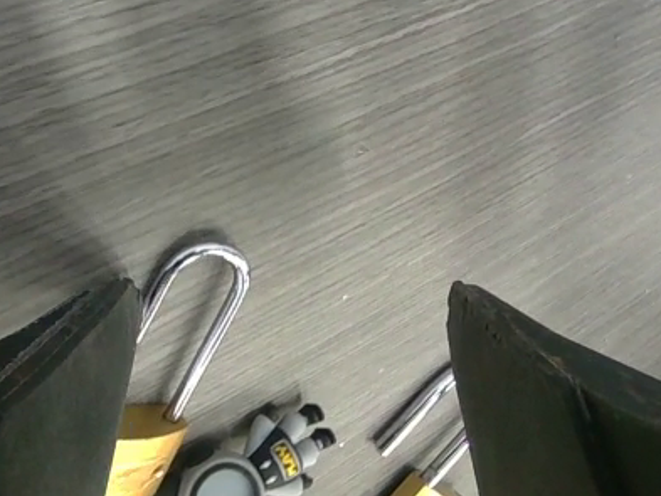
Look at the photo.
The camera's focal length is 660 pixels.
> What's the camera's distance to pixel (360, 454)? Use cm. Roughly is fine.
Approximately 27 centimetres.
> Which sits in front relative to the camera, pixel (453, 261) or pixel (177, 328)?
Pixel (177, 328).
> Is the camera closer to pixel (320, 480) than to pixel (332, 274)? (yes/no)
No.
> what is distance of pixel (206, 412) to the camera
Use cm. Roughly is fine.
Approximately 20 centimetres.
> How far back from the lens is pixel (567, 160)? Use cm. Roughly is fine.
Approximately 24 centimetres.
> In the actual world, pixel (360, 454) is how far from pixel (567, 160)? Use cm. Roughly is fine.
Approximately 14 centimetres.
